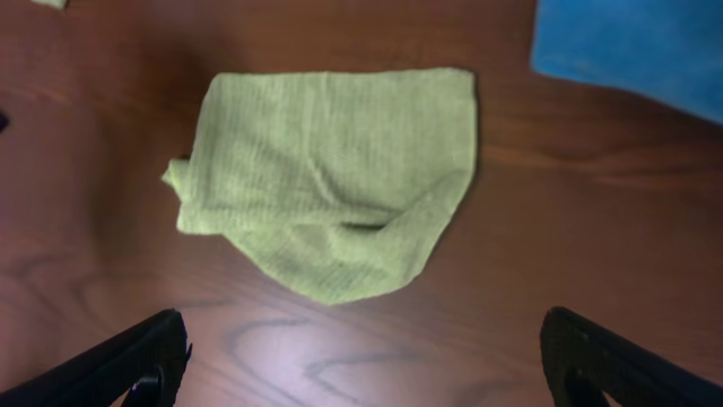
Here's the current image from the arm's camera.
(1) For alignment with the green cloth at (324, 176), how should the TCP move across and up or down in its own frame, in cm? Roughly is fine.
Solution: It's 4 centimetres left and 6 centimetres down.
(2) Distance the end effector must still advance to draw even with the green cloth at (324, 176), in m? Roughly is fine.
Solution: The green cloth at (324, 176) is 0.27 metres ahead.
